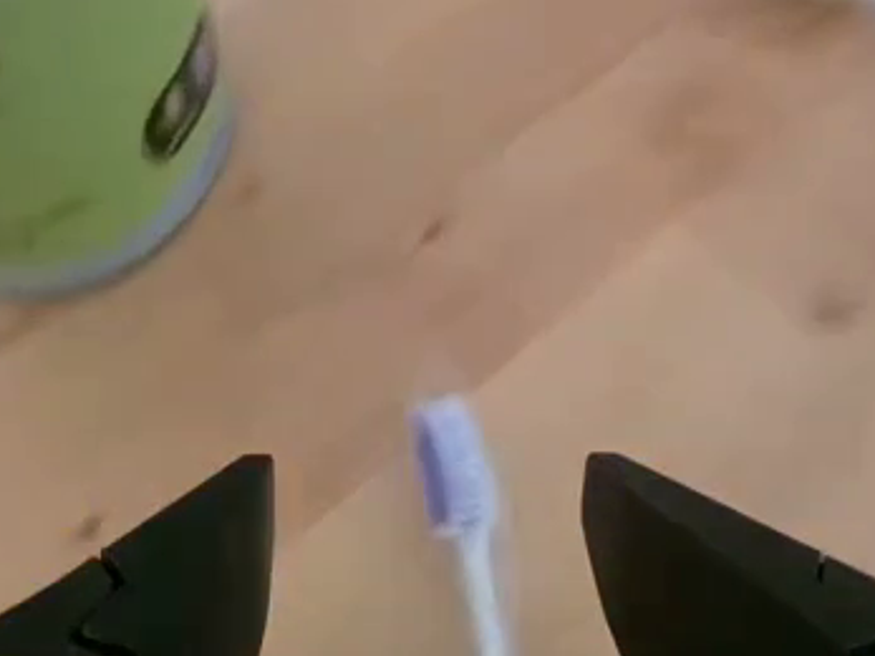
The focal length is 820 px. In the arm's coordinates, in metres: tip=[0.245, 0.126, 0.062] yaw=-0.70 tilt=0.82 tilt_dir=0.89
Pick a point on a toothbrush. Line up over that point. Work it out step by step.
Toothbrush: pixel (457, 478)
Going straight down, the gripper lands at: (408, 579)
Gap right in the image ≈ 0.012 m
Gap up in the image ≈ 0.020 m
Image right, in the arm's axes = (cos(yaw), sin(yaw)) = (cos(-0.70), sin(-0.70)) = (0.765, -0.644)
Image up, in the arm's axes = (-sin(yaw), cos(yaw)) = (0.644, 0.765)
Move = gap right * image right + gap up * image up = 0.012 * (0.765, -0.644) + 0.020 * (0.644, 0.765) = (0.022, 0.008) m
Goal = tip + move = (0.245, 0.126) + (0.022, 0.008) = (0.267, 0.134) m
Length of the move = sqrt(0.022^2 + 0.008^2) = 0.023 m
Lined up already (within 0.02 m)? 0.023 >= 0.02, so no
